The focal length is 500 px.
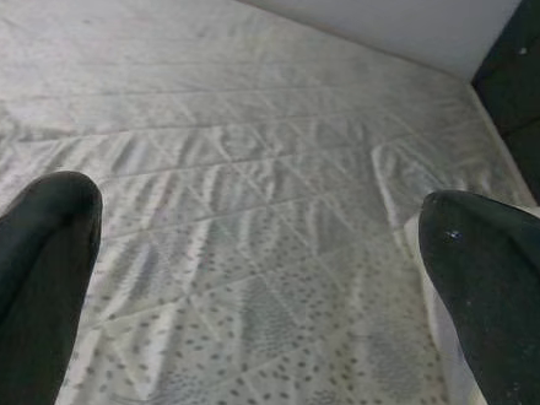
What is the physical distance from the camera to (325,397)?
0.508 meters

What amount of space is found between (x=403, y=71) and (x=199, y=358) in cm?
98.9

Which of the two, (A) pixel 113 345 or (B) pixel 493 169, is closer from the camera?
(A) pixel 113 345

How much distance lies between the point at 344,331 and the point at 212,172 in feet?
0.921

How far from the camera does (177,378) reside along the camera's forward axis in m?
0.463

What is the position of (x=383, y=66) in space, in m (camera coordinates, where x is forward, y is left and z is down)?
(1.236, -0.279, -0.335)

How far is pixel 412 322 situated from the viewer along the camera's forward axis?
632 millimetres

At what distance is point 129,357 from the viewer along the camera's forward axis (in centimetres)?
46.0

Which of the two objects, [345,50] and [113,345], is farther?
[345,50]

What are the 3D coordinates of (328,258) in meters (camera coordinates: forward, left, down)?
(0.661, -0.075, 0.072)

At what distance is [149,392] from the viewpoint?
44.4 cm

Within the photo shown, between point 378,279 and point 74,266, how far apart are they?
61.7cm

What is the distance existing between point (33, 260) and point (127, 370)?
16.53 inches

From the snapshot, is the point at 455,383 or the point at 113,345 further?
the point at 455,383

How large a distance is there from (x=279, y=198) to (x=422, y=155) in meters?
0.379

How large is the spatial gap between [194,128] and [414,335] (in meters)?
0.428

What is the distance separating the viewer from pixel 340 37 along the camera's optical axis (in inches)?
51.50

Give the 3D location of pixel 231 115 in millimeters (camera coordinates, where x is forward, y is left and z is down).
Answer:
(836, 65, -146)

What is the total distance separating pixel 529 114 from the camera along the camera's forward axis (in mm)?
1053

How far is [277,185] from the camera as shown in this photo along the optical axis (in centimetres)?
73.8

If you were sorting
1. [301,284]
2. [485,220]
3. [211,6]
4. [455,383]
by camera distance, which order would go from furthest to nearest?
[211,6] → [301,284] → [455,383] → [485,220]

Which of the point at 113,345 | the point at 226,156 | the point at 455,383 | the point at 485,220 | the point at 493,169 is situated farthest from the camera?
the point at 493,169

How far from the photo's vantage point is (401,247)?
0.734 m
